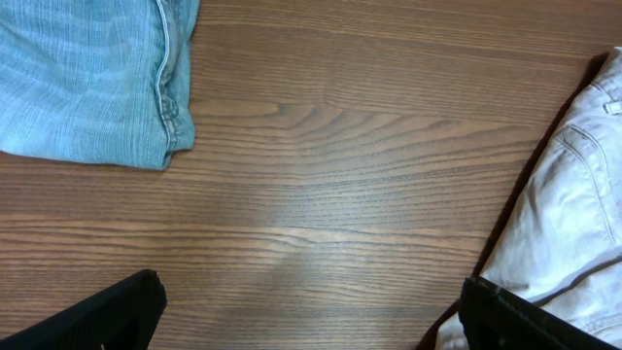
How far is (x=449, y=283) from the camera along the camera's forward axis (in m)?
0.306

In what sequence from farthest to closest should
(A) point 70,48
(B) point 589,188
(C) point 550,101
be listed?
(C) point 550,101 → (B) point 589,188 → (A) point 70,48

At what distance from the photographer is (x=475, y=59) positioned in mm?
363

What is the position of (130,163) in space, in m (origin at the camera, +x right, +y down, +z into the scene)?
(-0.149, -0.010, 0.258)

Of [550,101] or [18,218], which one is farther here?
[550,101]

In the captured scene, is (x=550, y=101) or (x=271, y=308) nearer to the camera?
(x=271, y=308)

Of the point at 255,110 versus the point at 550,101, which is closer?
the point at 255,110

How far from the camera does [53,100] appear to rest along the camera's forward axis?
0.872 ft

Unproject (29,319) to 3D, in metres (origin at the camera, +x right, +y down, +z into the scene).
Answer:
(-0.229, 0.116, 0.254)

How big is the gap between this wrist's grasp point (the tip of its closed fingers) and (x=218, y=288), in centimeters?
21.0

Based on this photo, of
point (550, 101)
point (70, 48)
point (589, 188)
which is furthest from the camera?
point (550, 101)

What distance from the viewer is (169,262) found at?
0.276m

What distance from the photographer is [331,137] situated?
0.320 meters

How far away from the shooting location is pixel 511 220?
30.8cm

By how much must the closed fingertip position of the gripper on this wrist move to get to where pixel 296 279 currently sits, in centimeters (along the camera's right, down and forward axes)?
(-1.3, 6.1, 19.3)

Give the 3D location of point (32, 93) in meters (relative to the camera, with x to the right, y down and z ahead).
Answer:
(-0.238, -0.070, 0.266)

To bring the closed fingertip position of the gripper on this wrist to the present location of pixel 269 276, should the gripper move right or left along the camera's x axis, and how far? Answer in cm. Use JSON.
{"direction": "left", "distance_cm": 3.8}

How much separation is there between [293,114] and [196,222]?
139 mm

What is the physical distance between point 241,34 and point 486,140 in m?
0.287

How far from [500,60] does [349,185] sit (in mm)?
240

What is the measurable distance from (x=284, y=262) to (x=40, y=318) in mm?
202

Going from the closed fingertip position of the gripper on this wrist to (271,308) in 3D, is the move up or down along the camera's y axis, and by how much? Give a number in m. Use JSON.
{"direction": "down", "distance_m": 0.085}

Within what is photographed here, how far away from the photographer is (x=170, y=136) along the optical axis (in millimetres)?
257

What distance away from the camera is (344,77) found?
1.101 ft

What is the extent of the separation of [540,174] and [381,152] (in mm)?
165

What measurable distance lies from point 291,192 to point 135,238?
0.471ft

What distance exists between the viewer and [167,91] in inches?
10.64
